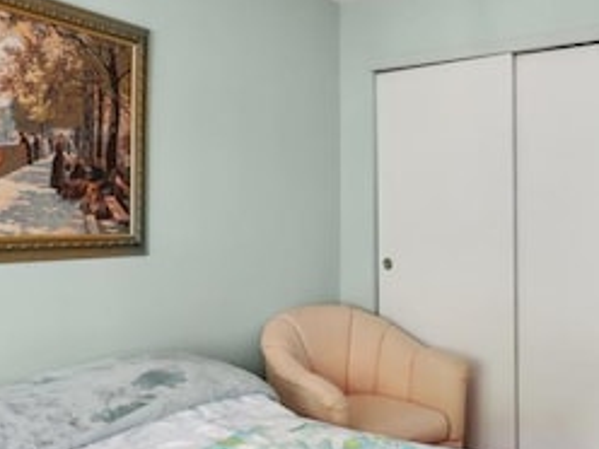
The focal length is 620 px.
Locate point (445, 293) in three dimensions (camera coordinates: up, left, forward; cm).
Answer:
(-35, -77, 308)

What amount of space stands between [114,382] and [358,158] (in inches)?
72.6

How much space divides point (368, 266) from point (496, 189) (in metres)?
0.82

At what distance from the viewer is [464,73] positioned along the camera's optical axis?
119 inches

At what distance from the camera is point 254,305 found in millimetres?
2917

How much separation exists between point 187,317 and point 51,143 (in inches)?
32.9

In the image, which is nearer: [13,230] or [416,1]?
[13,230]

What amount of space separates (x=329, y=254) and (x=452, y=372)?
965mm

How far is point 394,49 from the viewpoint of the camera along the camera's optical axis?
3.26 m

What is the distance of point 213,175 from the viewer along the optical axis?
8.96 ft

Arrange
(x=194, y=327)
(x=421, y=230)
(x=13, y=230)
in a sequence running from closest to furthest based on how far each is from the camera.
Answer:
1. (x=13, y=230)
2. (x=194, y=327)
3. (x=421, y=230)

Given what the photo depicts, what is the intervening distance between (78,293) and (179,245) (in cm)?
45

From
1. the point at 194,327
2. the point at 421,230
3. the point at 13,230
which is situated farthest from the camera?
the point at 421,230

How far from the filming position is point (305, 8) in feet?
10.6

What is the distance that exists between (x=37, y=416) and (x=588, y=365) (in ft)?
7.17

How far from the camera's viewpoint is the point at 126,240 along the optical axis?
7.91 ft

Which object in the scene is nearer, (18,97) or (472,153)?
(18,97)

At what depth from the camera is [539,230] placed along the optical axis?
9.15 ft

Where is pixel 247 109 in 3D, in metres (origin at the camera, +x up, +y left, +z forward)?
(0.51, 0.20, 2.88)

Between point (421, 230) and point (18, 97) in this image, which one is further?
point (421, 230)

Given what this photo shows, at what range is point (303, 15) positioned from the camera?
3.22m

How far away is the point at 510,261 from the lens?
9.40ft

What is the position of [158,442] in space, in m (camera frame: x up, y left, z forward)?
(-0.64, 0.39, 1.89)
